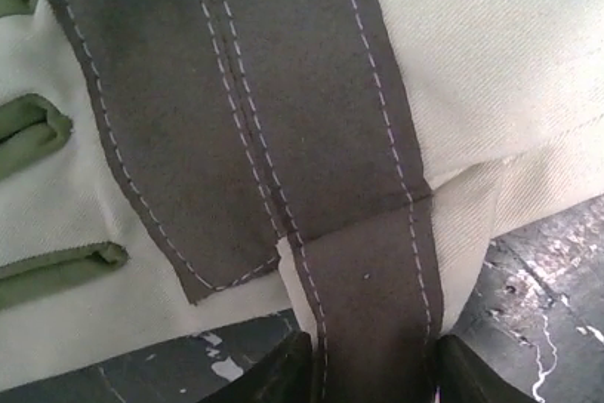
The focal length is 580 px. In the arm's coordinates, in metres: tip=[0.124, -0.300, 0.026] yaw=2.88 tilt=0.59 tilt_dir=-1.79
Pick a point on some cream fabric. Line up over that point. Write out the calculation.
Cream fabric: at (573, 49)
Going straight down, the gripper lands at: (373, 346)
Error right in the image ~ 0.044 m
Error up in the image ~ 0.071 m
Image right, in the arm's axes = (cos(yaw), sin(yaw)) = (cos(2.88), sin(2.88)) = (-0.966, 0.259)
Image up, in the arm's axes = (-sin(yaw), cos(yaw)) = (-0.259, -0.966)
Move = error right * image right + error up * image up = 0.044 * (-0.966, 0.259) + 0.071 * (-0.259, -0.966) = (-0.061, -0.057) m
Goal = tip + move = (0.124, -0.300) + (-0.061, -0.057) = (0.063, -0.357) m
Length of the move = sqrt((-0.061)**2 + (-0.057)**2) = 0.083 m
Lined up before moving (within 0.02 m)? 0.083 >= 0.02, so no
